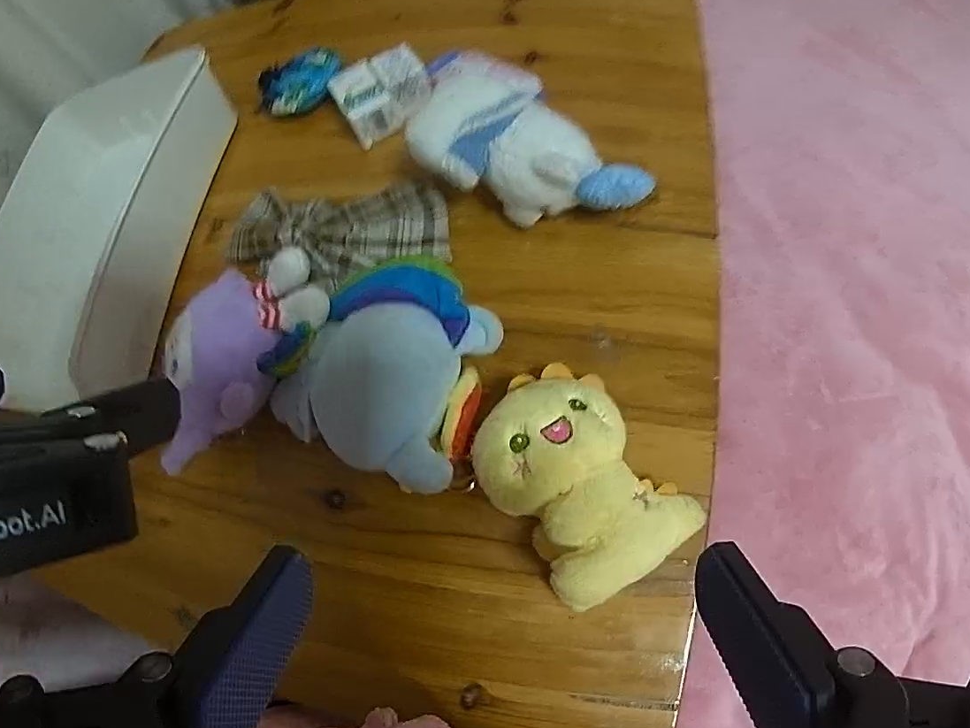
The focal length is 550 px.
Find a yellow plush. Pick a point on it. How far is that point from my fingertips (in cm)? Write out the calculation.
Where the fingertips would meet: at (505, 531), depth ≈ 12.9 cm
Yellow plush: at (549, 449), depth ≈ 25.0 cm
Forward = object depth − fingertip depth = 25.0 − 12.9 = 12.1 cm
Right of the fingertips ≈ 2.1 cm
Down from the fingertips ≈ -0.5 cm
Total distance = √(forward² + right² + down²) = √(12.1² + 2.1² + (-0.5)²) = 12.3 cm
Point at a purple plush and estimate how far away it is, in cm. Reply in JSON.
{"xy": [215, 341], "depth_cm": 26.8}
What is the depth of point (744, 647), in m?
0.085
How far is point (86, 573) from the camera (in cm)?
31.4
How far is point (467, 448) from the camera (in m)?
0.271
